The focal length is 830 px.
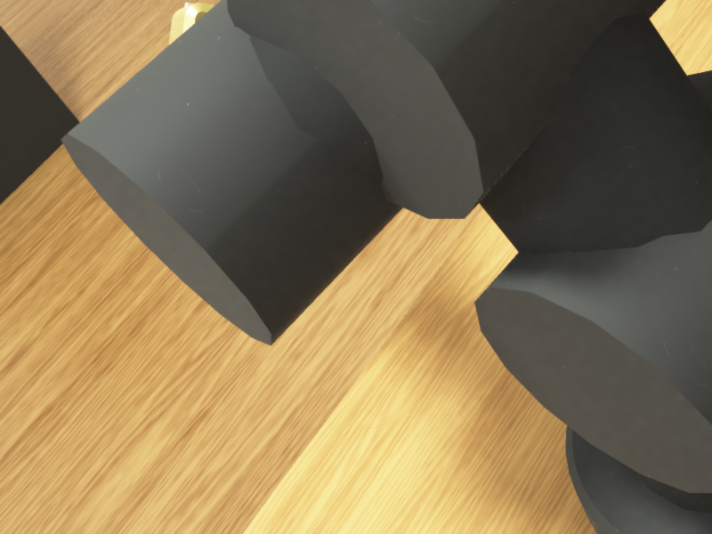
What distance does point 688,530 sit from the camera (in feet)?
1.135

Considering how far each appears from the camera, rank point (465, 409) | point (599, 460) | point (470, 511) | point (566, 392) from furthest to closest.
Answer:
1. point (465, 409)
2. point (470, 511)
3. point (599, 460)
4. point (566, 392)

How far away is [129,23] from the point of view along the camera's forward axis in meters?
2.779

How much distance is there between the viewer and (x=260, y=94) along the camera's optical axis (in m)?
0.251

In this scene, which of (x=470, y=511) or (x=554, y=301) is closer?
(x=554, y=301)

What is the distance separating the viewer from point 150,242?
1.032ft

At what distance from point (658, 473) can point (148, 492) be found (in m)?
1.282

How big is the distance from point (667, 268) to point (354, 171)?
0.323 feet

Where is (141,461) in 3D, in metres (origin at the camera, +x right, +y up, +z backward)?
(-0.386, -0.350, -1.496)

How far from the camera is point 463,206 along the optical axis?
0.242 m

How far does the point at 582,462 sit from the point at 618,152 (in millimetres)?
192

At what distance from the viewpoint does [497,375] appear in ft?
1.557

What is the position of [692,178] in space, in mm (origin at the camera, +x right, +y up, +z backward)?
(99, 26, -245)

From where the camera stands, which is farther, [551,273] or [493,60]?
[551,273]

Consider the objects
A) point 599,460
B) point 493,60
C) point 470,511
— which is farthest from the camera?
point 470,511

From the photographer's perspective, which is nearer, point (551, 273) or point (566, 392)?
point (551, 273)

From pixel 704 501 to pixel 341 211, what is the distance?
0.658 feet

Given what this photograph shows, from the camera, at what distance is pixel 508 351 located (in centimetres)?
30.8

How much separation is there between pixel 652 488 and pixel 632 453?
0.076 meters

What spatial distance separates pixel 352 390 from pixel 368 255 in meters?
1.100

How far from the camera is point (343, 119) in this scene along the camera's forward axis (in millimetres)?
249

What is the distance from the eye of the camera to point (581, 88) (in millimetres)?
232

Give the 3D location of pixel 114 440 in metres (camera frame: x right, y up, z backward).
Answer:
(-0.452, -0.324, -1.557)
